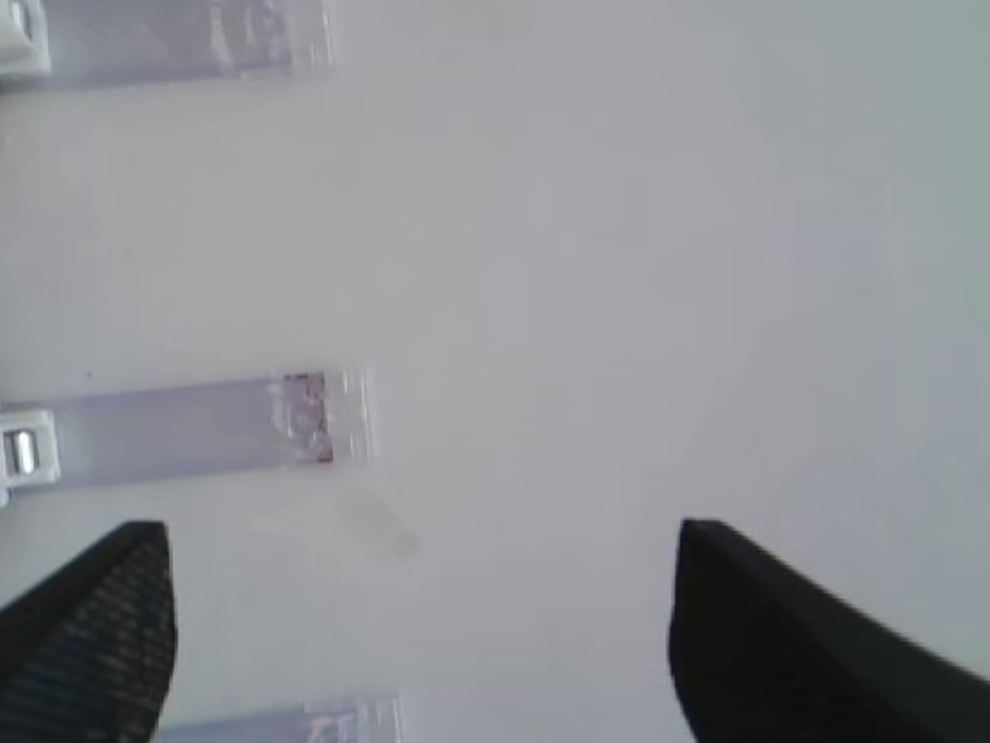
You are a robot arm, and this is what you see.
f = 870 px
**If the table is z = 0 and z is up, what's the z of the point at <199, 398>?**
About 0.000 metres

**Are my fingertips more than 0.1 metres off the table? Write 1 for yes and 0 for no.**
1

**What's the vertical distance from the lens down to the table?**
About 0.334 metres

